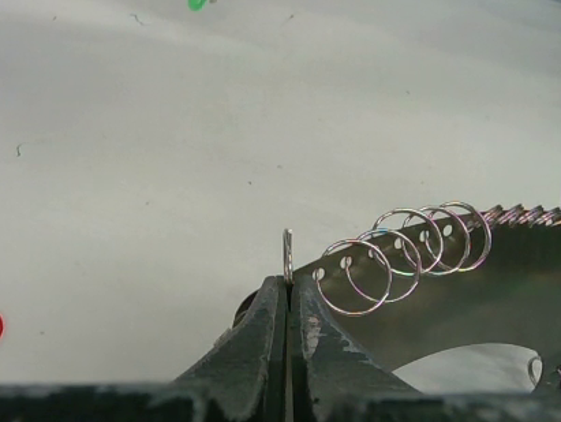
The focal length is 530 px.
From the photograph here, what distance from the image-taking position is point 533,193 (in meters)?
0.306

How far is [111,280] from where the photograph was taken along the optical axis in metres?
0.265

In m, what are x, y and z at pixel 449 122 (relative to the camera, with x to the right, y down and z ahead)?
(0.108, -0.057, 0.337)

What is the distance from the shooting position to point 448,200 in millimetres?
300

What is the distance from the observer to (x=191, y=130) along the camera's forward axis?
32.6cm

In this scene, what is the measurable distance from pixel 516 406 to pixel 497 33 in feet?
1.364

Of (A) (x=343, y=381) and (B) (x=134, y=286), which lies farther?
(B) (x=134, y=286)

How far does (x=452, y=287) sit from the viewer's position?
0.165 m

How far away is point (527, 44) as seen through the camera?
38.6 centimetres

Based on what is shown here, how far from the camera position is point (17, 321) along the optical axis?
9.89 inches

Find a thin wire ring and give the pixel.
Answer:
(287, 249)

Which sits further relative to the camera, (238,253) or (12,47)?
(12,47)

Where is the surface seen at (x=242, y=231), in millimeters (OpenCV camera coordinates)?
(-20, 11, 284)

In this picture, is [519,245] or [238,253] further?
[238,253]

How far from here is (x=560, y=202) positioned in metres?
0.303

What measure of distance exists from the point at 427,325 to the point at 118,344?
14.7 centimetres

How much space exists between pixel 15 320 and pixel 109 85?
0.163m

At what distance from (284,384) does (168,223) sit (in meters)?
0.214
